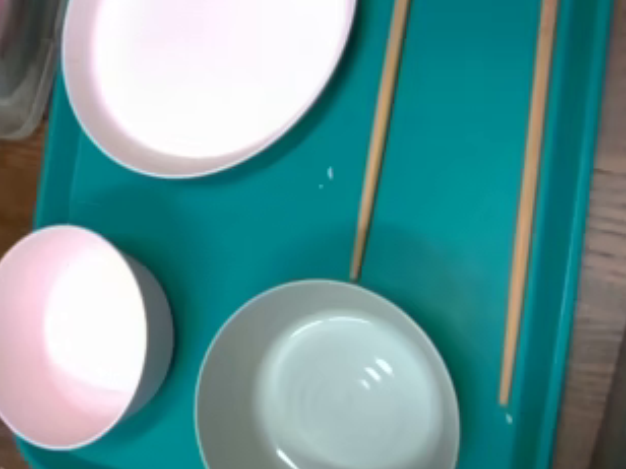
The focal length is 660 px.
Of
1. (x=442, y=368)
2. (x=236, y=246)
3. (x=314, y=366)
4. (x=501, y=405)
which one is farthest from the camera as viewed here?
(x=236, y=246)

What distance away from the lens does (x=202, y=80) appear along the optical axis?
1.242ft

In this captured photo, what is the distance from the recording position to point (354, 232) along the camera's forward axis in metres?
0.34

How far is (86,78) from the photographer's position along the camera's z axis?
396 mm

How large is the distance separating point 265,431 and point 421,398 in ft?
0.27

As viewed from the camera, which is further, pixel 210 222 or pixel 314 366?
pixel 210 222

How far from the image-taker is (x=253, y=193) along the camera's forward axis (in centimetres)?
36.2

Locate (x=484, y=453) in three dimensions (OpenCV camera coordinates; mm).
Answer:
(77, 100, 306)

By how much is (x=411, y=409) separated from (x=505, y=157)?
12.5cm

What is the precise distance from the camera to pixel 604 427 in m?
0.29

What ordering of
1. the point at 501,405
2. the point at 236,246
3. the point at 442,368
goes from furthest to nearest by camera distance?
1. the point at 236,246
2. the point at 501,405
3. the point at 442,368

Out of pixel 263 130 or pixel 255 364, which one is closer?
pixel 255 364

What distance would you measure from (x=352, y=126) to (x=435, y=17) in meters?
0.07

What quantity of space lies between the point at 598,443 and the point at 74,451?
281 millimetres

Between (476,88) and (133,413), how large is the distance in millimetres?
239

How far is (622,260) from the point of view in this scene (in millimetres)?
302

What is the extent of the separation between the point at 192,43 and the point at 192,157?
6.8 cm

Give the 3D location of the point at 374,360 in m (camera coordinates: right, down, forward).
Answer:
(0.029, 0.061, 0.323)

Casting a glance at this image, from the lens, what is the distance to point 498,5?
332 millimetres

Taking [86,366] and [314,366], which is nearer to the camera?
[314,366]

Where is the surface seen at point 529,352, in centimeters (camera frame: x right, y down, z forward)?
(9.5, 5.3, 30.4)

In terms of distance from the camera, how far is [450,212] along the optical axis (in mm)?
326

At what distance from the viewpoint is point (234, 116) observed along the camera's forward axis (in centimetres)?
36.8
